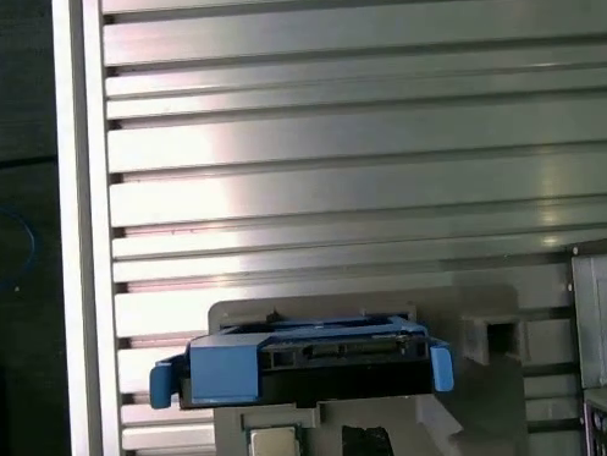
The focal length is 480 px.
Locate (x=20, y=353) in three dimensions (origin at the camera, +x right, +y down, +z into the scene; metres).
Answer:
(-0.690, 0.308, 1.203)

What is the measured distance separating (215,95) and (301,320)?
17.5 centimetres

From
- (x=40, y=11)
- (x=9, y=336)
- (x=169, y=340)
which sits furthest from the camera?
(x=40, y=11)

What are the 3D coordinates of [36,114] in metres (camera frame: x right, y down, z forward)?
(-0.668, -0.283, 1.269)

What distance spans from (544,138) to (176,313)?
29.4cm

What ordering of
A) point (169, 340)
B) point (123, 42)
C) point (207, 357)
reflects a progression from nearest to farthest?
point (207, 357)
point (169, 340)
point (123, 42)

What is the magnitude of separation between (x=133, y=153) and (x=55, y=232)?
995 mm

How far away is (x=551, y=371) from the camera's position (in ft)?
1.072

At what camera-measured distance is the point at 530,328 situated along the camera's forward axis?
32.9 centimetres

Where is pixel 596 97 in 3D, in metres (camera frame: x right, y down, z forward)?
(0.215, -0.096, 0.343)

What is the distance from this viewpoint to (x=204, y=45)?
1.206 feet

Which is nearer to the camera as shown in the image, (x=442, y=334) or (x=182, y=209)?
(x=442, y=334)

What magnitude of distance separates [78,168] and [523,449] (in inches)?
14.82

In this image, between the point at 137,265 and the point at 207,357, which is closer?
the point at 207,357

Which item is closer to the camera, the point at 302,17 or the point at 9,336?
the point at 302,17

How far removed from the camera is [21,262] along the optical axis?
1229 millimetres

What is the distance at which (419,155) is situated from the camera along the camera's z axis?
1.146ft

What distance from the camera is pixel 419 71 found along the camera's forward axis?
0.354 meters

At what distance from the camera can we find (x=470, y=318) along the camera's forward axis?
31.3cm

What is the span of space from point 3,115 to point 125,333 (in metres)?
1.170

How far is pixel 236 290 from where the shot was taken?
1.142 ft

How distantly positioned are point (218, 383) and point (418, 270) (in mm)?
195

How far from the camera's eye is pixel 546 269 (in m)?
0.333
